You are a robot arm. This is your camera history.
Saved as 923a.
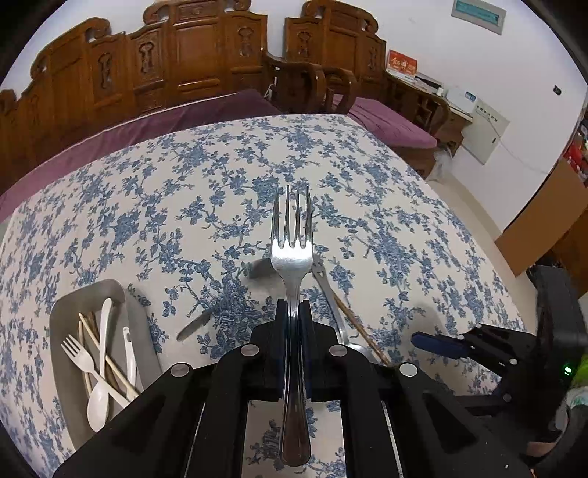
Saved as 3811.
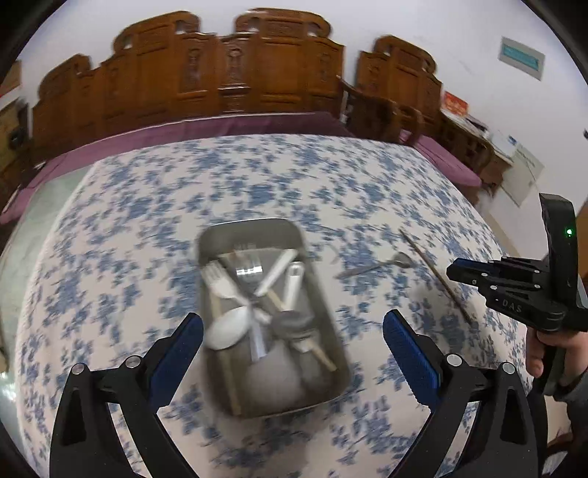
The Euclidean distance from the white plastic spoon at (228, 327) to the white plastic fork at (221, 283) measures 2.3 inches.
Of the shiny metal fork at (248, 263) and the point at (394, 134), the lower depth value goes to the shiny metal fork at (248, 263).
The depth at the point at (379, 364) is 8.8 inches.
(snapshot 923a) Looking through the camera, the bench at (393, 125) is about 33.2 inches away.
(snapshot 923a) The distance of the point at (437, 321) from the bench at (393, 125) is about 36.4 inches.
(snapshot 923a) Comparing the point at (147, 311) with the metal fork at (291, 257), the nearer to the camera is the metal fork at (291, 257).
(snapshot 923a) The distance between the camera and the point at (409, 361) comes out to 8.6 inches.
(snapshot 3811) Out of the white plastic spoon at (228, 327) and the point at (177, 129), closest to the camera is the white plastic spoon at (228, 327).
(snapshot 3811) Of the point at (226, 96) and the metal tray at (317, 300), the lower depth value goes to the metal tray at (317, 300).
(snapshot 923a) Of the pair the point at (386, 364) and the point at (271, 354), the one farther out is the point at (386, 364).
